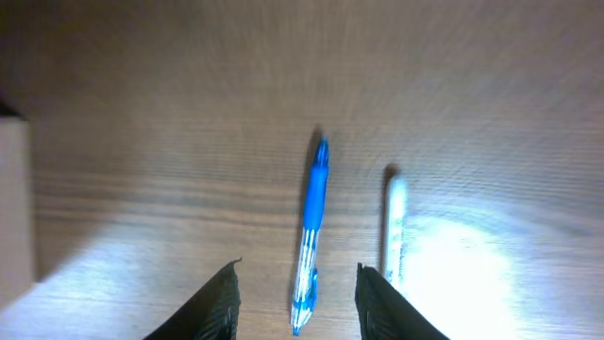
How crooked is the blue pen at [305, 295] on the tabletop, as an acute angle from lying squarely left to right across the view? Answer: 84°
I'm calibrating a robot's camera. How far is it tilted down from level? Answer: 73°
